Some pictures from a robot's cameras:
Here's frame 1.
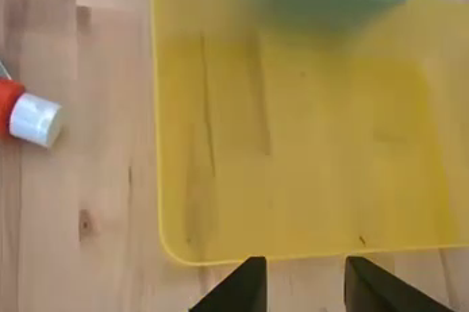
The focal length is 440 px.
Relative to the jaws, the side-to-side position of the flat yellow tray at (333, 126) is 0.039 m to the right.
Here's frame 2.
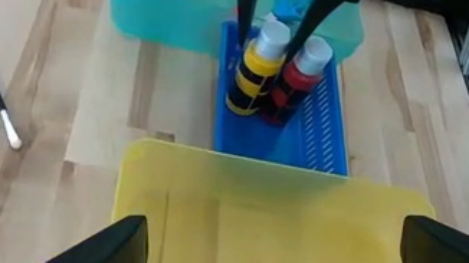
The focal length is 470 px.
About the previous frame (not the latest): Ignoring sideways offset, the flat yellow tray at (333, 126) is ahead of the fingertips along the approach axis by 0.246 m.
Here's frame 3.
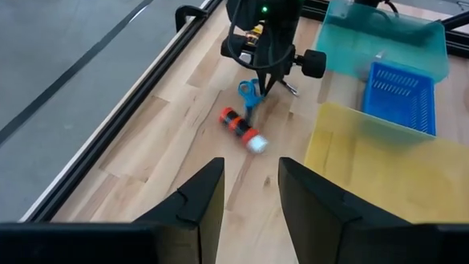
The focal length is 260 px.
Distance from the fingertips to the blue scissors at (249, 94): 0.390 m.
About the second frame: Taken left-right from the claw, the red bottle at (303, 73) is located 0.047 m to the right.
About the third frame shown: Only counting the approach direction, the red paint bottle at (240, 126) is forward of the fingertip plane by 0.328 m.
